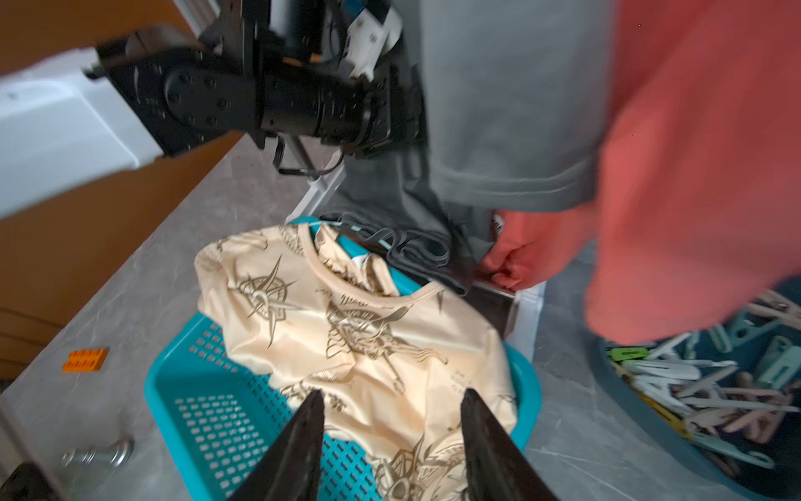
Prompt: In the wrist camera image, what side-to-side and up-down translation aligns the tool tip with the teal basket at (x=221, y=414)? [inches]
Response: left: 8.0 inches, down: 9.0 inches

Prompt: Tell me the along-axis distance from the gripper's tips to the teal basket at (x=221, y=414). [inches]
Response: 5.9 inches

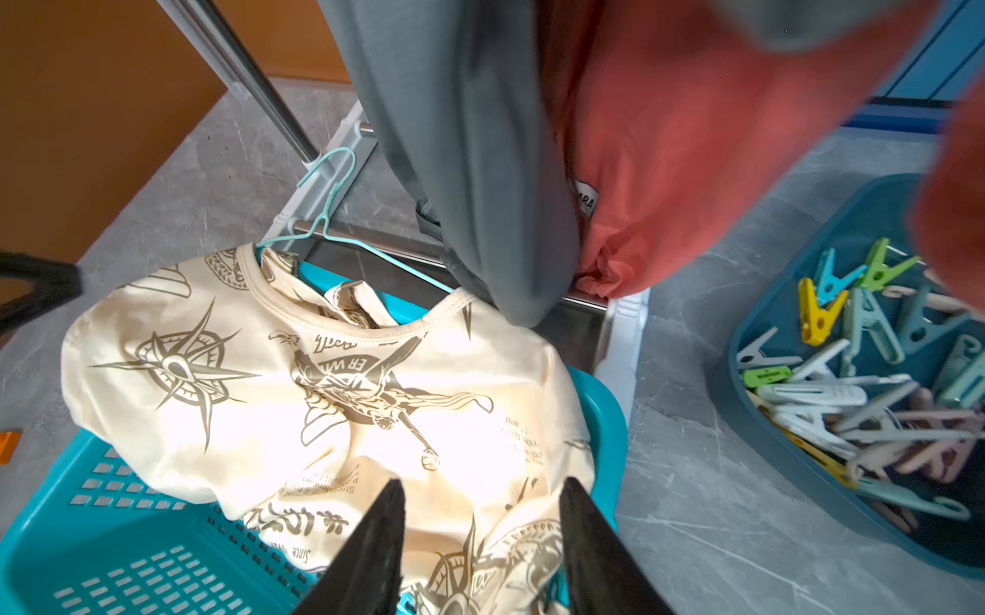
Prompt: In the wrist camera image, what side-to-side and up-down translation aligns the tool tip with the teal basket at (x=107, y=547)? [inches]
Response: left: 11.3 inches, down: 7.4 inches

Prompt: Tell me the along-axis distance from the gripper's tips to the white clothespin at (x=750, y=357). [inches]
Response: 6.7 inches

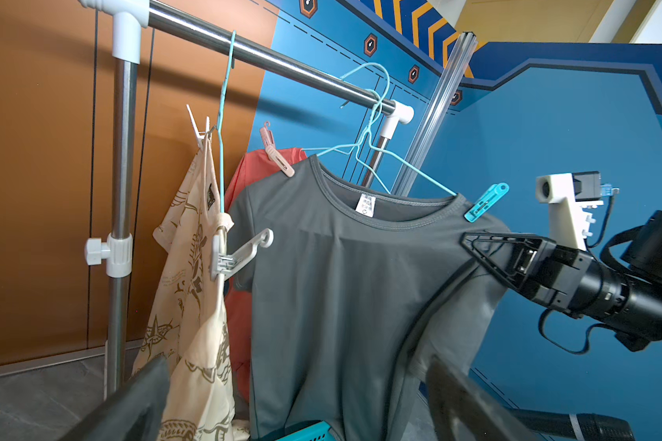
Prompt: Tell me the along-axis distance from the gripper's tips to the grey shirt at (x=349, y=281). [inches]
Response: 10.0 inches

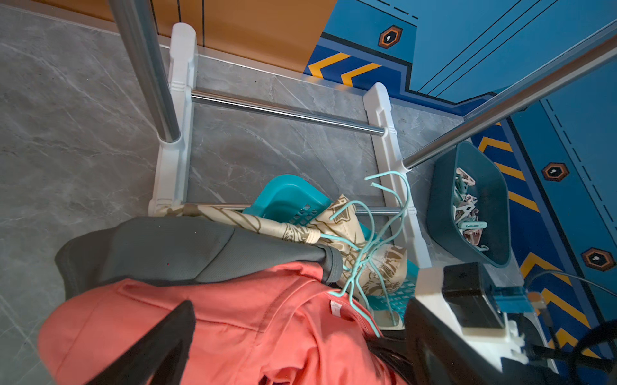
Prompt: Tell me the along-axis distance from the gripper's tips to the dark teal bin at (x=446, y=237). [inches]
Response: 10.6 inches

